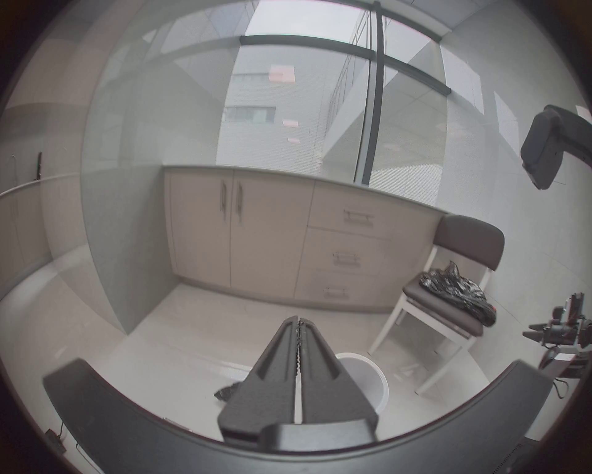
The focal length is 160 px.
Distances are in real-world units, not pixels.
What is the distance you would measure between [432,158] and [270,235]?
1485 mm

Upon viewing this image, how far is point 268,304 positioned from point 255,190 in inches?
27.32

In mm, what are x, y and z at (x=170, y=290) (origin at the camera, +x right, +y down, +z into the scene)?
(-819, 348, 848)

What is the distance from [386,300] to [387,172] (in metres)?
0.91

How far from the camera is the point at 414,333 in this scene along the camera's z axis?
0.82 meters

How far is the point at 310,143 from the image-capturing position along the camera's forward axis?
115.3 cm

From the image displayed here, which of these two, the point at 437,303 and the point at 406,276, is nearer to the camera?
the point at 437,303

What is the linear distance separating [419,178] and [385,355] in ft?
4.25

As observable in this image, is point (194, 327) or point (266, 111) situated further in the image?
point (266, 111)

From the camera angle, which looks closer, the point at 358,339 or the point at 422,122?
the point at 358,339

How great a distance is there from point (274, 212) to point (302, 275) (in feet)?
1.19

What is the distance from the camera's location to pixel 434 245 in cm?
73.7

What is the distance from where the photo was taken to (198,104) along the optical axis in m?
0.67

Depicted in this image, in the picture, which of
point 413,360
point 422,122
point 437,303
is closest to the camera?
point 437,303

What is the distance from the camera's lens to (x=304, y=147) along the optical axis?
45.86 inches

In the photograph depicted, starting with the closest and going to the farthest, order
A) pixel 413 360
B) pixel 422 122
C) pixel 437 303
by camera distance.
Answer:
pixel 437 303 → pixel 413 360 → pixel 422 122

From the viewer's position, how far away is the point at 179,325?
658 millimetres

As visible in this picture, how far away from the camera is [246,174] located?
2.152 ft

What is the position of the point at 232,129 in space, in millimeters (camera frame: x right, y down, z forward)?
(-531, -902, 1121)

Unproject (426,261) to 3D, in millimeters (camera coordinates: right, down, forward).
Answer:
(798, 150, 802)

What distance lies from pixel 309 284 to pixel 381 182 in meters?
0.91

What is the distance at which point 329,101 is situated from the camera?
1.04 metres

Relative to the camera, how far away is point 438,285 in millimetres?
495
